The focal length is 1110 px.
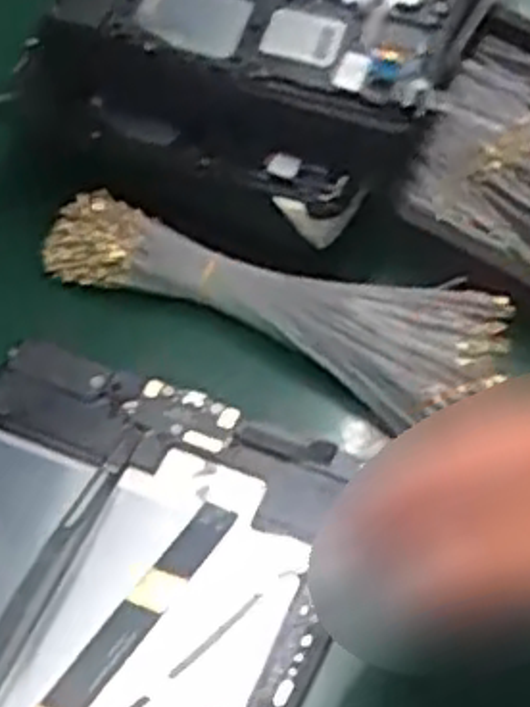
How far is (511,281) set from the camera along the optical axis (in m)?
0.477

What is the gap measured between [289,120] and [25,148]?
11.8 cm

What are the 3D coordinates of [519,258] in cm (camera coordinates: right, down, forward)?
(10.3, -3.7, 48.4)

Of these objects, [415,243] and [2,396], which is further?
[415,243]

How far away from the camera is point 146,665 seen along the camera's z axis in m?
0.355

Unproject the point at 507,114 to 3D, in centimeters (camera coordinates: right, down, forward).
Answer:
(10.7, -10.4, 54.0)

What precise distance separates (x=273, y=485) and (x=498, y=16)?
0.935ft

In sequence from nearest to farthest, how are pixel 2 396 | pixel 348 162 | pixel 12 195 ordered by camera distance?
1. pixel 2 396
2. pixel 348 162
3. pixel 12 195

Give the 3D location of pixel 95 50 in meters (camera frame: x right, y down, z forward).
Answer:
(-0.068, -0.117, 0.458)

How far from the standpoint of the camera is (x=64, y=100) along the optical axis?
0.471 meters

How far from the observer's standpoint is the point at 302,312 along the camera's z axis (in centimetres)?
45.2

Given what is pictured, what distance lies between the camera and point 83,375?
0.421 meters

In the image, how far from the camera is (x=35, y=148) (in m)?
0.489

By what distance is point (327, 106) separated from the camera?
44.3 centimetres

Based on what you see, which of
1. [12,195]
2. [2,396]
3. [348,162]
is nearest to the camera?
[2,396]

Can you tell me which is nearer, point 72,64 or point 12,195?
point 72,64

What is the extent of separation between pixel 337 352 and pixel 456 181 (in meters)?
0.110

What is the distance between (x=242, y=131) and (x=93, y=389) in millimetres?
120

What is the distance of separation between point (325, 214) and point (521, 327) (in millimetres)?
93

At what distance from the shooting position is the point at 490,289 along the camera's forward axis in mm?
477

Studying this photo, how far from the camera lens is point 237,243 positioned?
0.477 metres

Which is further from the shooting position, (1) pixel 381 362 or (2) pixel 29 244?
(2) pixel 29 244

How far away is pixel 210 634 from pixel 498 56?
0.329 m
